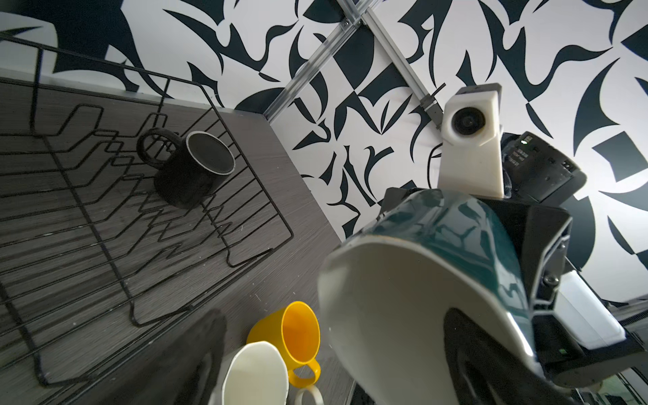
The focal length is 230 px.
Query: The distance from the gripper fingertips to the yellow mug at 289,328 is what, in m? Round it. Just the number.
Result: 0.35
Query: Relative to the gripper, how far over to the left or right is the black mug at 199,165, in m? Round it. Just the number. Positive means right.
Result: -0.19
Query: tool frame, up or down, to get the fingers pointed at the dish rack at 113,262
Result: down
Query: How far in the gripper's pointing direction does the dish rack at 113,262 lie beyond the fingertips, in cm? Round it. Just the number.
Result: 15
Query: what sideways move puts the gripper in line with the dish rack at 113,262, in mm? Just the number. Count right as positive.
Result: -273
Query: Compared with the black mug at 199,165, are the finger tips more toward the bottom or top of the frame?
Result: bottom
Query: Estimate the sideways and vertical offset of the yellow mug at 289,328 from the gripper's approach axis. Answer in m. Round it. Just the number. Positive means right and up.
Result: (-0.07, -0.29)
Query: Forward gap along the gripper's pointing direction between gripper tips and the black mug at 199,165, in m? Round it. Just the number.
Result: 0.25
